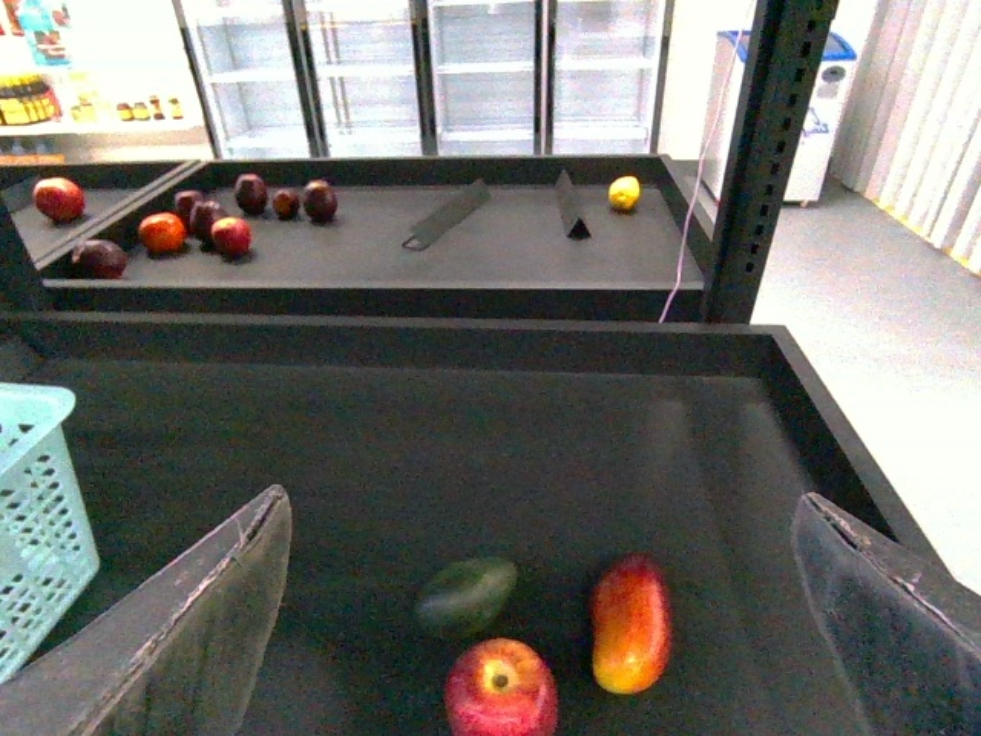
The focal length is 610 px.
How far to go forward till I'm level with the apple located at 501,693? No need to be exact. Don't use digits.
Eighteen centimetres
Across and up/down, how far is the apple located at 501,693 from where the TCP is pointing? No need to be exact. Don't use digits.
Left by zero centimetres, then down by thirty-three centimetres
